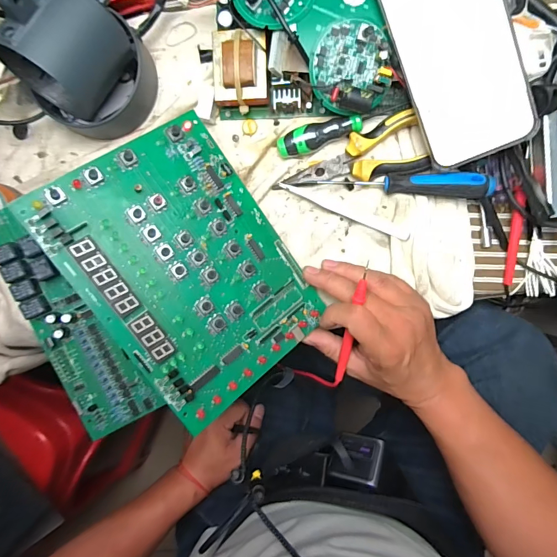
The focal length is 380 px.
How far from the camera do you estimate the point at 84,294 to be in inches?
10.86

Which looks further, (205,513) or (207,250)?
(205,513)

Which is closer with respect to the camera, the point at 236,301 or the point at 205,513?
the point at 236,301

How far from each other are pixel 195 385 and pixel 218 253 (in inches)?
4.32

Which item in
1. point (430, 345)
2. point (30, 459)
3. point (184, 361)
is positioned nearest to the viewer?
point (184, 361)

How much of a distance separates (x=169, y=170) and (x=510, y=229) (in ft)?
1.026

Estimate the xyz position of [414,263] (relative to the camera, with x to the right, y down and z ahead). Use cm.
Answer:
(12.5, -1.3, 34.4)

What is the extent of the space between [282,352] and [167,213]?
0.502ft

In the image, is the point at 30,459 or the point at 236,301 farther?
the point at 30,459

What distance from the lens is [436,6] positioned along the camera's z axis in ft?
0.959

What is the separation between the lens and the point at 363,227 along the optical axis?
0.354 m

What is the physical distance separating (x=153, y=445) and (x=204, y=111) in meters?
0.968

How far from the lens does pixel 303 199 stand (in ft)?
1.179

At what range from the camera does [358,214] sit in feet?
1.154

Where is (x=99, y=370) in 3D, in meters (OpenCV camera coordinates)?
(-0.168, 0.086, 0.352)

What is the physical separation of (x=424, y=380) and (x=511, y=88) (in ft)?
0.812

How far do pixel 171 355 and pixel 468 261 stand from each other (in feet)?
0.925

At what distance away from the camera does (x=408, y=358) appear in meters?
0.316

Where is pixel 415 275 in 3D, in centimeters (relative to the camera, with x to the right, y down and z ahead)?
(12.6, -0.3, 34.4)

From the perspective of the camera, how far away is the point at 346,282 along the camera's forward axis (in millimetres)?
335

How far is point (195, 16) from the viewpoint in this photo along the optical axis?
14.06 inches

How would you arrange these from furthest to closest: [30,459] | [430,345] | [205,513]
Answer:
[30,459] → [205,513] → [430,345]

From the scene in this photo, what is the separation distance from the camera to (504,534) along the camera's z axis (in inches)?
13.09
